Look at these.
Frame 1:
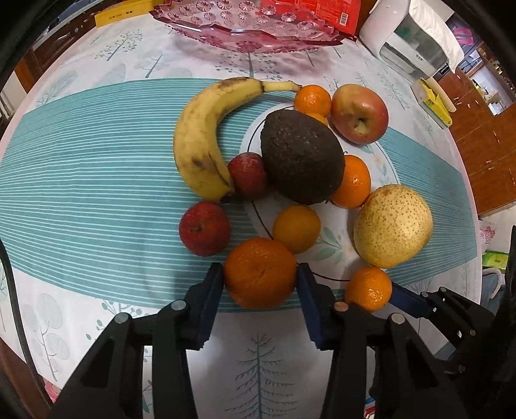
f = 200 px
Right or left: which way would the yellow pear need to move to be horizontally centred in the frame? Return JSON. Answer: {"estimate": "left"}
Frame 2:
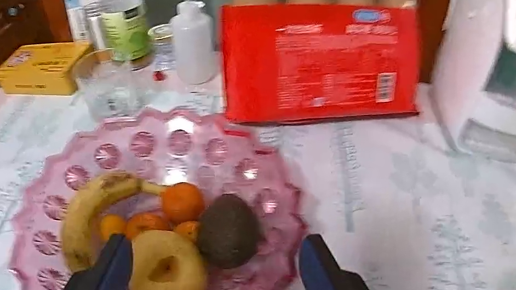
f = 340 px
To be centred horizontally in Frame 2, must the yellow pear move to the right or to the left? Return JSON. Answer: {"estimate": "right"}
